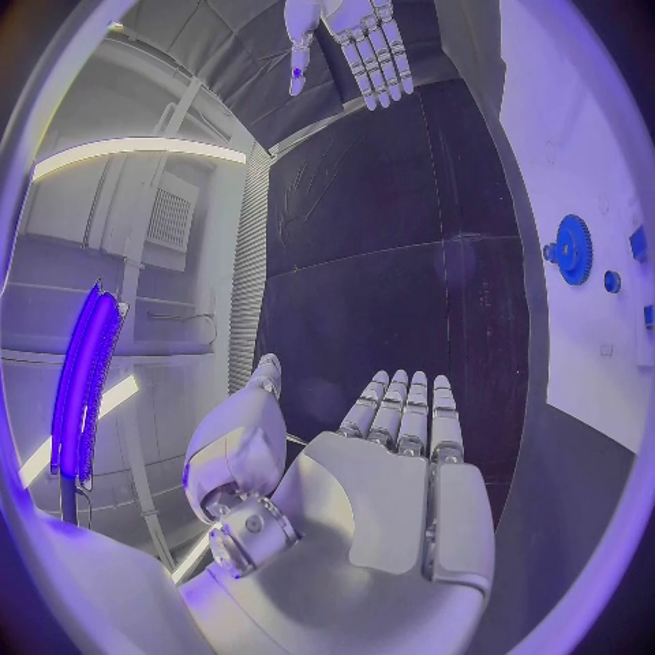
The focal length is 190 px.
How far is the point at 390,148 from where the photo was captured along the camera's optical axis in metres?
0.714

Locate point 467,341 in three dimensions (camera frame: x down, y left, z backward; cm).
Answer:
(3.5, -48.8, -55.9)

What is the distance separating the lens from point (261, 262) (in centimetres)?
119.0

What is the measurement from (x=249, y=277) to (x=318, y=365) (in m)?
0.789

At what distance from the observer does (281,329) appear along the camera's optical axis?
1031mm

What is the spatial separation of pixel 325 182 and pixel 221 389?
1467 millimetres

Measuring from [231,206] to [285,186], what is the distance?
778 millimetres

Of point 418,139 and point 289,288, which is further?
point 289,288

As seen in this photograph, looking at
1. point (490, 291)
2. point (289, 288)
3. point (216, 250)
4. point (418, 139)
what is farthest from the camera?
point (216, 250)

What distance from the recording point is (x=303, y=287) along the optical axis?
0.960m

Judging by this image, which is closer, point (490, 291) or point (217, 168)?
point (490, 291)

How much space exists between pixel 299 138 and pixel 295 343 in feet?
3.877

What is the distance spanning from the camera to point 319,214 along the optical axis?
0.930 meters

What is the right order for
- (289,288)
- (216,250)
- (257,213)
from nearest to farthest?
(289,288)
(257,213)
(216,250)

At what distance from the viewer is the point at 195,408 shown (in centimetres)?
153.4

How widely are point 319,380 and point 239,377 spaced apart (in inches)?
29.58

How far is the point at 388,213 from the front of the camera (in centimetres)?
72.9

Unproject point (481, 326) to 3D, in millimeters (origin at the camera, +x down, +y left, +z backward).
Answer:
(-8, -530, -532)

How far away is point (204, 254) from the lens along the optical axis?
62.38 inches

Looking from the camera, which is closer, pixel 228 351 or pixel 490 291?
pixel 490 291

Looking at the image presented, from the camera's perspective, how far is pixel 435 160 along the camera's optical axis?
60.2 centimetres

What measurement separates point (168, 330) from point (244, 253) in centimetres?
106.2

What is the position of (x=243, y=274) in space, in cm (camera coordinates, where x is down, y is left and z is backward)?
(-33.4, 66.7, -130.5)
